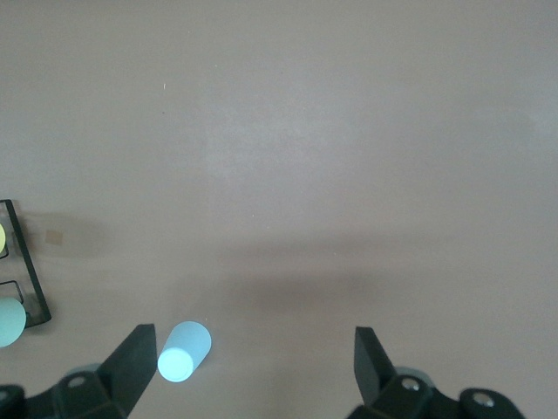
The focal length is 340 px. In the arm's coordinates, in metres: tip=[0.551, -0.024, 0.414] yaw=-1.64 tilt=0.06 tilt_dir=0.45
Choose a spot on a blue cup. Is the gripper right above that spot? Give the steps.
Blue cup: pixel (183, 351)
Going straight down, the gripper lands at: (279, 229)
Offset right in the image: about -0.150 m
Offset up in the image: about -0.180 m
Image right, in the arm's axes = (cos(yaw), sin(yaw)) = (cos(-1.64), sin(-1.64)) = (-0.069, -0.998)
Image up, in the arm's axes = (-sin(yaw), cos(yaw)) = (0.998, -0.069)
Move = offset right * image right + offset up * image up = -0.150 * (-0.069, -0.998) + (-0.180) * (0.998, -0.069) = (-0.169, 0.162) m
Goal = tip + move = (0.551, -0.024) + (-0.169, 0.162) = (0.382, 0.138) m
Length of the move = sqrt((-0.169)^2 + 0.162^2) = 0.234 m
Lined up (within 0.02 m)? 0.234 >= 0.02, so no
